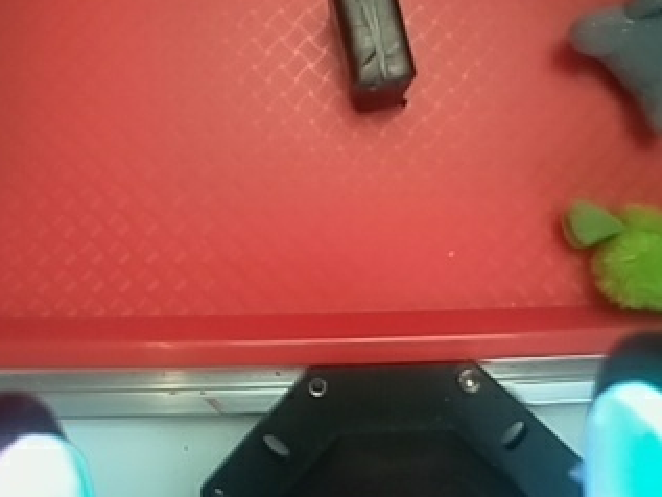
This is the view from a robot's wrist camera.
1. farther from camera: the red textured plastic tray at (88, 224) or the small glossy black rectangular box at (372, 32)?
red textured plastic tray
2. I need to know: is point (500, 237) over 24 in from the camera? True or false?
False
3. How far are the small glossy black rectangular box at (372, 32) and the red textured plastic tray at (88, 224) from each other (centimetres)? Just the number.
14
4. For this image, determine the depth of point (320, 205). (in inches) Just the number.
11
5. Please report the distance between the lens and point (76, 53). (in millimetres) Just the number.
281
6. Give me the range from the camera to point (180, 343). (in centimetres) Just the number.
27
